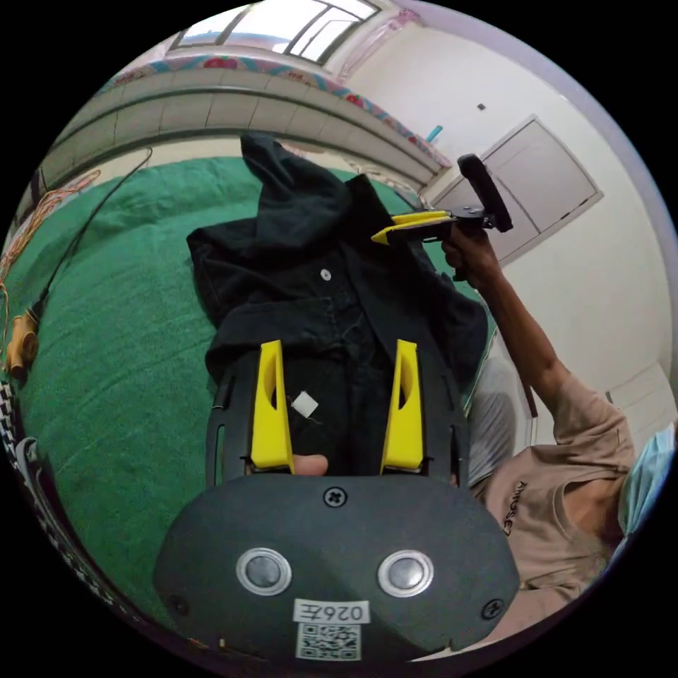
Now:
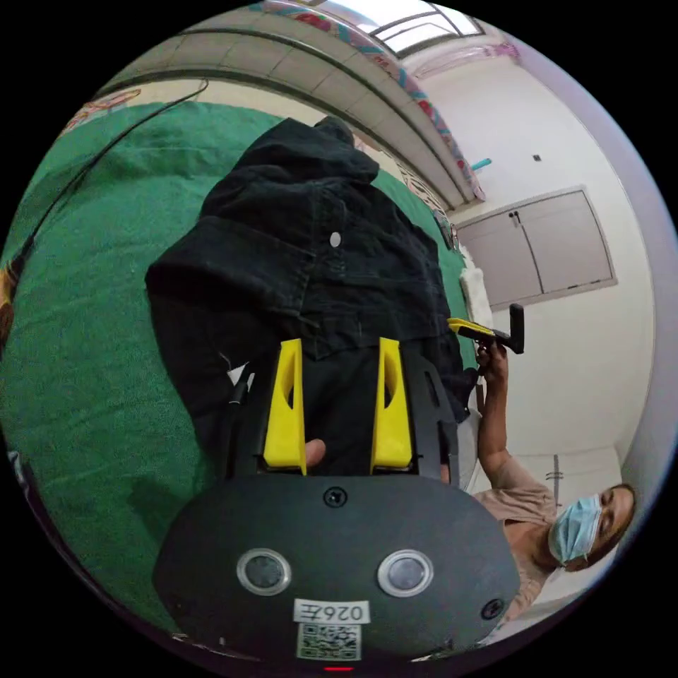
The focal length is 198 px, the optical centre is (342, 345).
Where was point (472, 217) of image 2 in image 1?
[446, 186]
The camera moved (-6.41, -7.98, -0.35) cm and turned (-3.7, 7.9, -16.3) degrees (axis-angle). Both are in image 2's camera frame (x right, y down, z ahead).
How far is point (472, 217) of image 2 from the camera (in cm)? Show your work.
In image 1: (446, 186)
Lens distortion: too large to triangulate
Depth ≈ 170.3 cm
